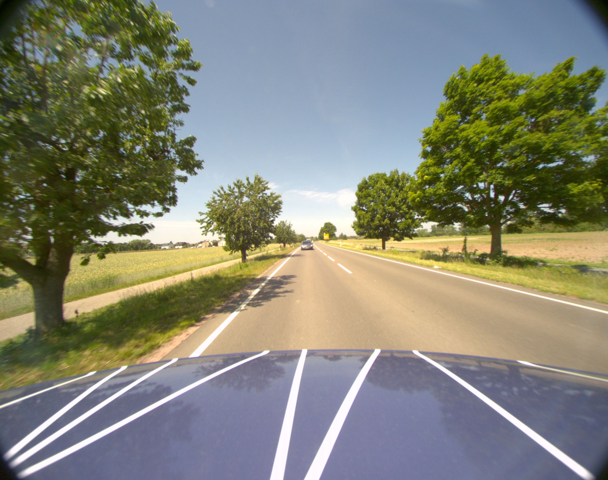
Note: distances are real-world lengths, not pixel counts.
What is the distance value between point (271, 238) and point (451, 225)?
1507 centimetres

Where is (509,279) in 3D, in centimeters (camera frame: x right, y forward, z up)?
(732, 765, -140)

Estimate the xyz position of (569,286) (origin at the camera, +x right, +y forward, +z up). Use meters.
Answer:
(8.21, 6.60, -1.44)

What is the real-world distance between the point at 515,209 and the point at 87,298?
20570 mm

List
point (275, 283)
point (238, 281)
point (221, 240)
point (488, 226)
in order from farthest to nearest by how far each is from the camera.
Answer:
point (221, 240) > point (488, 226) > point (238, 281) > point (275, 283)

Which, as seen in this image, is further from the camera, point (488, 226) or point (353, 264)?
point (353, 264)

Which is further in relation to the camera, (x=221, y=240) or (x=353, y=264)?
(x=221, y=240)

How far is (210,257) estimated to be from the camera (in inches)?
1095

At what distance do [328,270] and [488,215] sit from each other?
7.86m

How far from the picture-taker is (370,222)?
24673 mm

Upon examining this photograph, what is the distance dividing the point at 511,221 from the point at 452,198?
277 cm

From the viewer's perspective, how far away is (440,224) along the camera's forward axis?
13.6 m

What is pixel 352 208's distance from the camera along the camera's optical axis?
94.6 feet

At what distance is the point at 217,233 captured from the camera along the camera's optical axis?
17.9 m

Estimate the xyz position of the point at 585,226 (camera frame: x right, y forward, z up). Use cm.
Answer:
(1157, 880, 57)

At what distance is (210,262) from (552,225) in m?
29.4

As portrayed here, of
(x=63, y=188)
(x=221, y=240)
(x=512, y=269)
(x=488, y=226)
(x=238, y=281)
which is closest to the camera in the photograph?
(x=63, y=188)

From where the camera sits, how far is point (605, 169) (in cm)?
791

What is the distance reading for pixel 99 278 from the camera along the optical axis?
1291cm

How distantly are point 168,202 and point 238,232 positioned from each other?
12818mm

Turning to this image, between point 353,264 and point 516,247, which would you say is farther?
point 516,247

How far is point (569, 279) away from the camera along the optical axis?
23.0ft

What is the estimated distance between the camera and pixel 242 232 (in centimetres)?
1759
